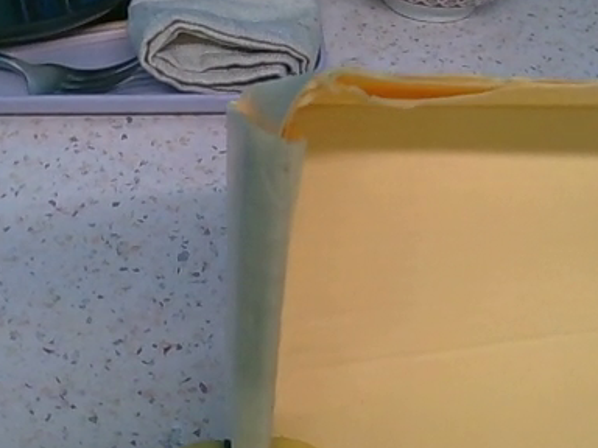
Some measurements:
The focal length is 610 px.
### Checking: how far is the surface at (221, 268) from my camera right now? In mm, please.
about 221 mm

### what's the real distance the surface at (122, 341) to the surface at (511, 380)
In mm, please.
about 128 mm

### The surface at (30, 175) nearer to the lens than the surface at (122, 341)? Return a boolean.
false

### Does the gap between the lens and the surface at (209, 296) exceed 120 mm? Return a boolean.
true

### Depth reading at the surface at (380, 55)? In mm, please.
about 318 mm

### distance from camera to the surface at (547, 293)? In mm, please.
about 114 mm

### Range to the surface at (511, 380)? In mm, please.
about 118 mm

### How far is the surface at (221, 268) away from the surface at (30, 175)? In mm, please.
about 95 mm

